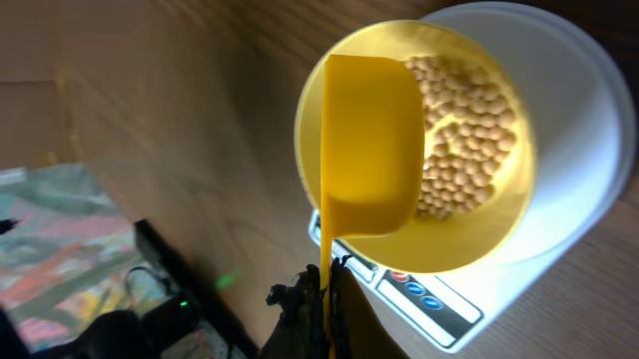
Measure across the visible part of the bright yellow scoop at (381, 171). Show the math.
Physical span ≈ 3.3 cm
Edges: (320, 171), (421, 171)
Apparent span = 421 - 320 = 101 px
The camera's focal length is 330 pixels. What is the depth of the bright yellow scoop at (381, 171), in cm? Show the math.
Depth = focal length * physical span / apparent span = 330 * 3.3 / 101 = 10.8 cm
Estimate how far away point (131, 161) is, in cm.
56.8
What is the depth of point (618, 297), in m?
0.178
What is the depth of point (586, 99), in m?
0.135
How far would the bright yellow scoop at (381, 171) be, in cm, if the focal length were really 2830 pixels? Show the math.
Depth = focal length * physical span / apparent span = 2830 * 3.3 / 101 = 92.5 cm
